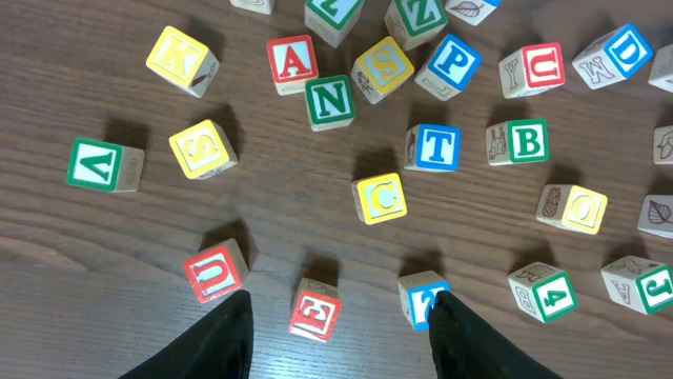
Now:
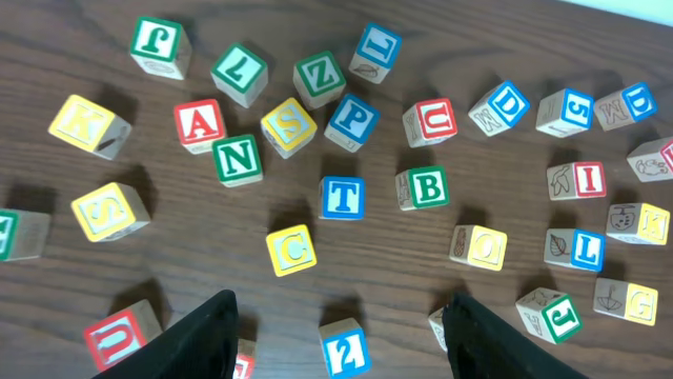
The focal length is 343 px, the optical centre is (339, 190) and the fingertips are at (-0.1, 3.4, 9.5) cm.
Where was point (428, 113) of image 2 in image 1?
[535, 59]
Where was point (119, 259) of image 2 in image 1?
[208, 198]
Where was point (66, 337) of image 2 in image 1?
[163, 268]
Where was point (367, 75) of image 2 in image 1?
[466, 14]
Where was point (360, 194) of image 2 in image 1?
[455, 144]
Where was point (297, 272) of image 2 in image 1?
[386, 221]
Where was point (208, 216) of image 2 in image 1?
[293, 160]
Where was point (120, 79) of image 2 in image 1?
[207, 12]
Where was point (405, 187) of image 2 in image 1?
[500, 140]
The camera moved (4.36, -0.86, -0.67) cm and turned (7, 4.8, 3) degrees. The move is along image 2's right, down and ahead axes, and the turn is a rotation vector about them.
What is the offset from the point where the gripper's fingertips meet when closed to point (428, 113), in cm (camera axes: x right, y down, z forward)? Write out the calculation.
Same point in image 1: (535, 59)
Lens distortion: small
Corrected for the turn = (535, 59) rotated by (-7, -4.8, -3) degrees = (487, 101)
Shift in x = 487 - 428 = 59 px
Pixels from centre = 487 - 339 = 148 px
Depth = (focal length * move right - pixels from centre * move ahead) / shift = (343 * 4.36 - 148 * (-0.67)) / 59 = (1495.48 - (-99.16)) / 59 = 1594.64 / 59 = 27.0 cm
Right of the camera = (x - centre x) * depth / focal length = (428 - 339) * 27.0 / 343 = 7.0 cm
Down from the camera = (y - centre y) * depth / focal length = (113 - 190) * 27.0 / 343 = -6.1 cm
From the fingertips = (right, down, depth) - fingertips = (7.0, -6.1, 27.0) - (-0.1, 3.4, 9.5) = (7.1, -9.5, 17.5) cm
Between the fingers? no
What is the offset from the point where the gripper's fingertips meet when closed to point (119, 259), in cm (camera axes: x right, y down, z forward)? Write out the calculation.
Same point in image 1: (208, 198)
Lens distortion: small
Corrected for the turn = (208, 198) rotated by (-7, -4.8, -3) degrees = (174, 249)
Shift in x = 174 - 119 = 55 px
Pixels from centre = 174 - 339 = -165 px
Depth = (focal length * move right - pixels from centre * move ahead) / shift = (343 * 4.36 - (-165) * (-0.67)) / 55 = (1495.48 - 110.55) / 55 = 1384.93 / 55 = 25.2 cm
Right of the camera ~ -16.3 cm
Down from the camera ~ 5.2 cm
From the fingertips = (right, down, depth) - fingertips = (-16.3, 5.2, 25.2) - (-0.1, 3.4, 9.5) = (-16.2, 1.8, 15.7) cm
Between the fingers? no
